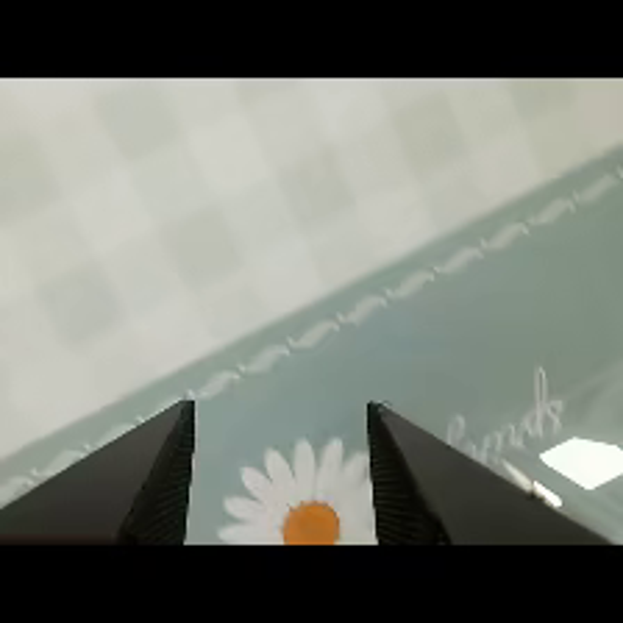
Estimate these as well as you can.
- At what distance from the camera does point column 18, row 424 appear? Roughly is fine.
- About 15 inches.
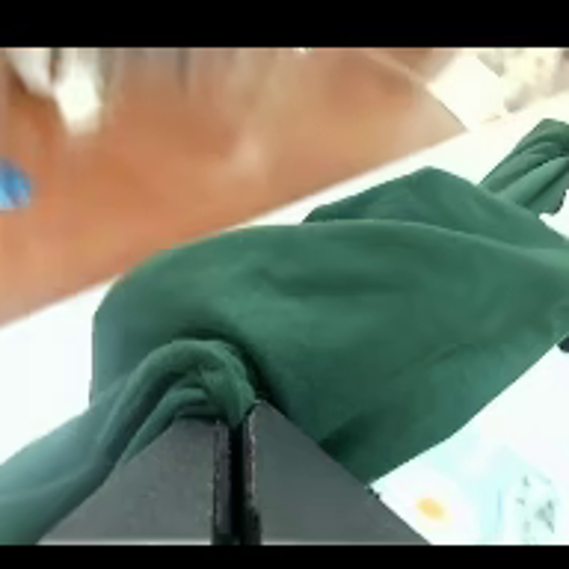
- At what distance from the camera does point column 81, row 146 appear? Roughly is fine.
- About 39 inches.
